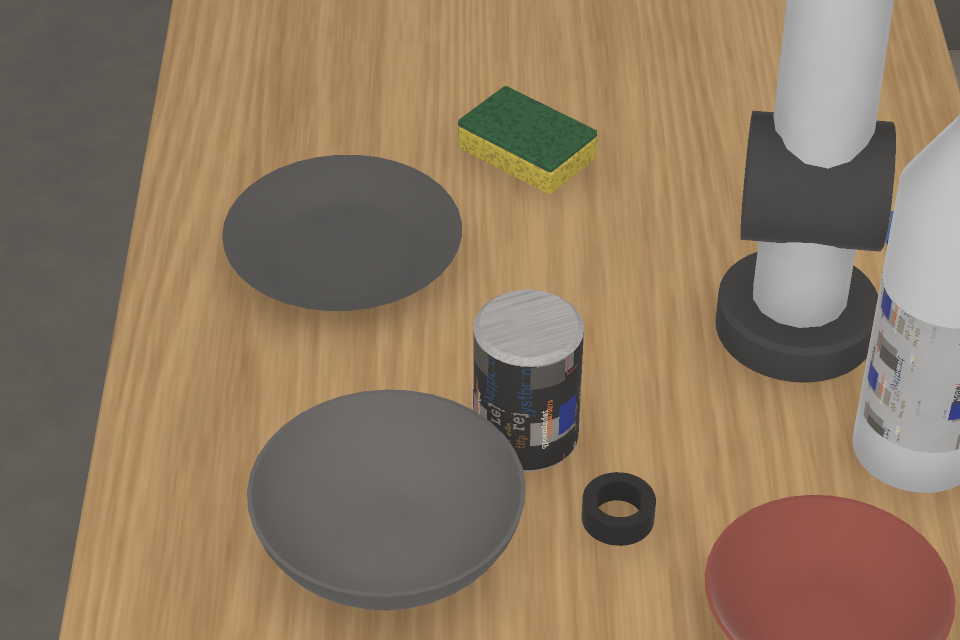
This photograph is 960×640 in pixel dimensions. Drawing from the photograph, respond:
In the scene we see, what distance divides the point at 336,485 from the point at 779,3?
0.693 meters

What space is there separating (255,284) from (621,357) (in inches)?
10.93

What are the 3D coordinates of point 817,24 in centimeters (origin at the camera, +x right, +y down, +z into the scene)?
(21.9, -19.2, 135.4)

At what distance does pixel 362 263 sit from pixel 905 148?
463 mm

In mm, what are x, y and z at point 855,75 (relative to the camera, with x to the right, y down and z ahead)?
(247, -161, 1369)

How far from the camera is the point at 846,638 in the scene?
1.333m

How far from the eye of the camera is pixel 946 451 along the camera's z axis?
1402 mm

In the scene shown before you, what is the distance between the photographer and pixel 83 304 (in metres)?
2.706

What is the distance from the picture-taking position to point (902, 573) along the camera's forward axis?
4.449 feet

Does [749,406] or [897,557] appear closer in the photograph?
[897,557]

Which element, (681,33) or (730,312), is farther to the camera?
(681,33)

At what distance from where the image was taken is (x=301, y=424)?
1405 mm

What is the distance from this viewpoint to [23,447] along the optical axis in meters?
2.520

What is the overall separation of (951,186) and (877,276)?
0.327 m

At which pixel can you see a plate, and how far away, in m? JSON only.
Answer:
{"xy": [342, 232], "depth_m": 1.621}

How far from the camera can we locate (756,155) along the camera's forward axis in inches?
55.55

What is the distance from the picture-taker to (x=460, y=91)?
176.0cm

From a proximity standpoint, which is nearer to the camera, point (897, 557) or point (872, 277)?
point (897, 557)
